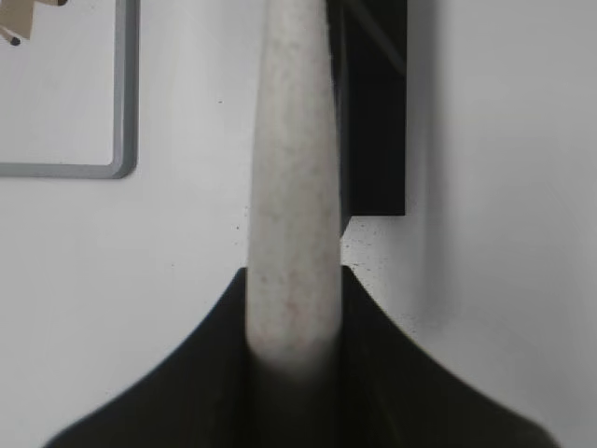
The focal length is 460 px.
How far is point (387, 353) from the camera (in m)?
0.078
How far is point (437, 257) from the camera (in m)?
0.261
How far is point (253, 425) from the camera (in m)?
0.088
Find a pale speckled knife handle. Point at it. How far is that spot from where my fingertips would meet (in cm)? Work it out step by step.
Where the fingertips would meet: pixel (296, 302), depth ≈ 12.1 cm
Pale speckled knife handle: pixel (293, 282), depth ≈ 8.4 cm
Forward = object depth - fingertip depth = 8.4 - 12.1 = -3.7 cm
Right of the fingertips ≈ 0.0 cm
Down from the fingertips ≈ -1.2 cm
Total distance = √(forward² + right² + down²) = √((-3.7)² + 0.0² + (-1.2)²) = 3.9 cm
